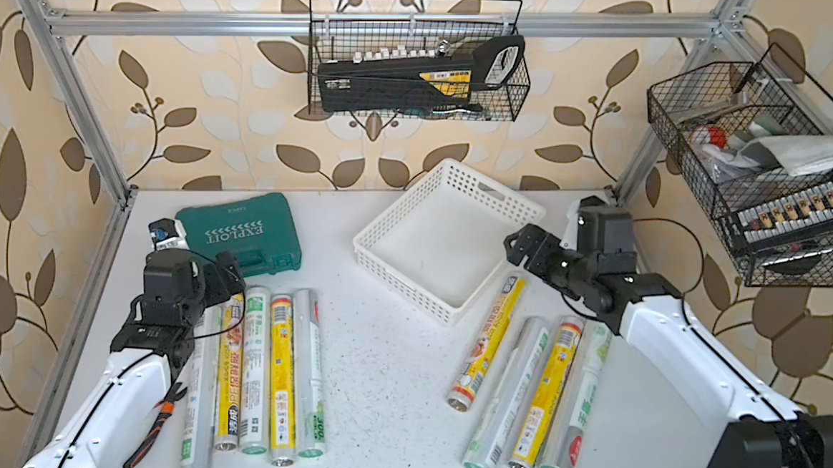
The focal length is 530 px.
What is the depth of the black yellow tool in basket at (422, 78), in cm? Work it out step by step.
Opposite edges: (418, 45), (426, 111)
Real size ≈ 10.5 cm
Apparent size = sqrt((426 - 418)^2 + (111 - 45)^2) = 66 px
Depth = focal length * real size / apparent size = 530 * 10.5 / 66 = 84.3 cm
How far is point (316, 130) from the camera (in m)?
1.14
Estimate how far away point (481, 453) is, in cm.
81.7
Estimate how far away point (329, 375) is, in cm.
94.5
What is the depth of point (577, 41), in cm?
97.2
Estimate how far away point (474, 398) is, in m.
0.89
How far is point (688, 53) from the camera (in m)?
0.99
